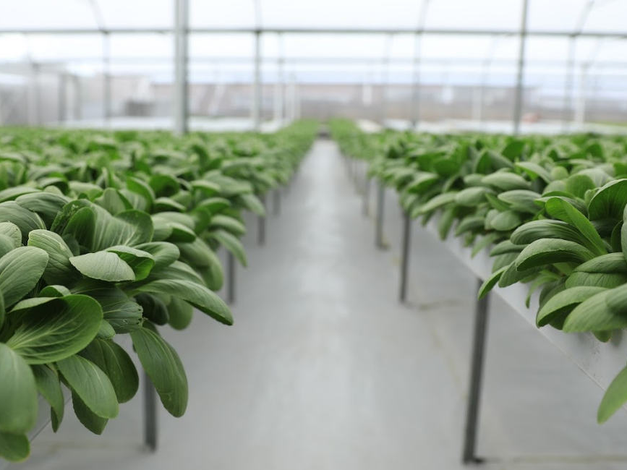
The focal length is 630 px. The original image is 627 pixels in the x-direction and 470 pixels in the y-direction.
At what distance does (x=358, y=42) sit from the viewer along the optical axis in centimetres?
1845

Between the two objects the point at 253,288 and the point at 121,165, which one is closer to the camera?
the point at 121,165

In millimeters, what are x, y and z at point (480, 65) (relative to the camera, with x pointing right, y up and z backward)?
(5249, 5327, -19773)

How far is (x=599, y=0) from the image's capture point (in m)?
12.6

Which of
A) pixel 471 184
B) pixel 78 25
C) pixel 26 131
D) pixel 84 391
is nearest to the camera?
pixel 84 391

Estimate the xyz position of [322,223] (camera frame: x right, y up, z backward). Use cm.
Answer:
(9, 11, -646)

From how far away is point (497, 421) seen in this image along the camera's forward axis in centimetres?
240

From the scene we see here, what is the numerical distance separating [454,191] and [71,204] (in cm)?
129

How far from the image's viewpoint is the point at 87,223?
1234mm

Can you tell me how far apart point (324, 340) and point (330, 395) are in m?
0.61

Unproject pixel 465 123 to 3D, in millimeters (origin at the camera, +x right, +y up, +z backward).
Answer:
(5533, 4069, -22928)

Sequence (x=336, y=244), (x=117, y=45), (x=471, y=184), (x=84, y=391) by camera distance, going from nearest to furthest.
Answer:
1. (x=84, y=391)
2. (x=471, y=184)
3. (x=336, y=244)
4. (x=117, y=45)

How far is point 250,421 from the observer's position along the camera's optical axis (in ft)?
7.74

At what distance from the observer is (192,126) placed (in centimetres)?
1465

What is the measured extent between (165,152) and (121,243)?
1858mm

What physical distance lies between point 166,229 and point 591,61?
18242 mm

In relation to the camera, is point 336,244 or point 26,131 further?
point 26,131

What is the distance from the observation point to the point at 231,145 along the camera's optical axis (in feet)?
14.7

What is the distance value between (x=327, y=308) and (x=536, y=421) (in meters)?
1.52

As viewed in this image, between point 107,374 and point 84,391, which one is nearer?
point 84,391

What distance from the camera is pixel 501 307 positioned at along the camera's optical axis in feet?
12.4

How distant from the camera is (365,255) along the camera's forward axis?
5053 millimetres

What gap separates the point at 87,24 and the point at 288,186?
7.95 metres
